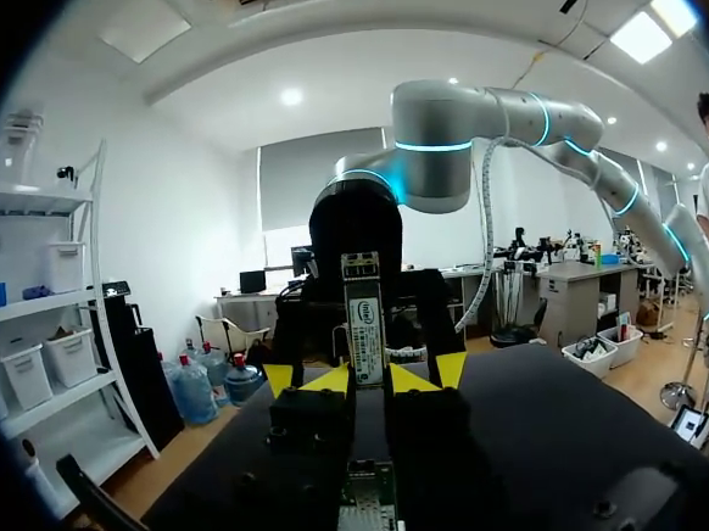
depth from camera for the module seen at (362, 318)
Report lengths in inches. The module seen at (362, 318) sits about 4.4 in away.
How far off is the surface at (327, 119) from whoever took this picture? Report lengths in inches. Close to 101.1 in.
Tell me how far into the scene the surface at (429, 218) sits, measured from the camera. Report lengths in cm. About 277.8 cm from the camera.
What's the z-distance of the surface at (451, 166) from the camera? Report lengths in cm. Roughly 26.8 cm from the viewpoint.
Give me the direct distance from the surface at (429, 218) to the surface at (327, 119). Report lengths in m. Around 1.633 m, point to point.
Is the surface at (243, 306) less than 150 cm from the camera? No
